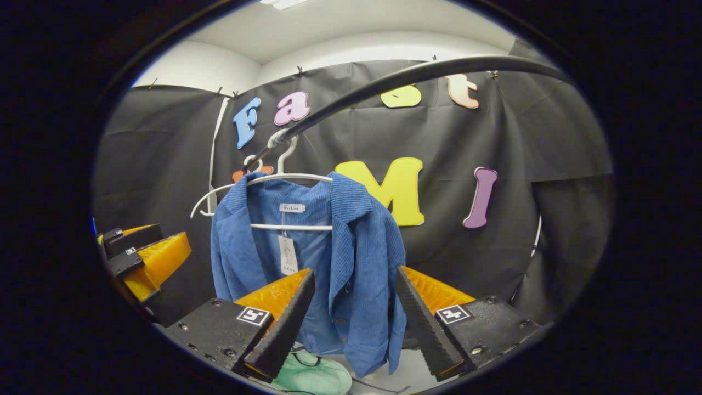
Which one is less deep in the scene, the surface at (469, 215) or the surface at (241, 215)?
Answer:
The surface at (241, 215) is in front.
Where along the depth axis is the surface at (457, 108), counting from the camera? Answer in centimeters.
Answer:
62.3 cm or so.
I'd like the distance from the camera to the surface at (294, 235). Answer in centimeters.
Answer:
Approximately 30.3 cm.
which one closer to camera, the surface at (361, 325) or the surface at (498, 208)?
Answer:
Should be the surface at (361, 325).
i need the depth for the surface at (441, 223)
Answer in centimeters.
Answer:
Roughly 64.0 cm.
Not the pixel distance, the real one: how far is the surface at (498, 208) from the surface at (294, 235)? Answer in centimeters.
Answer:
roughly 80.4 cm
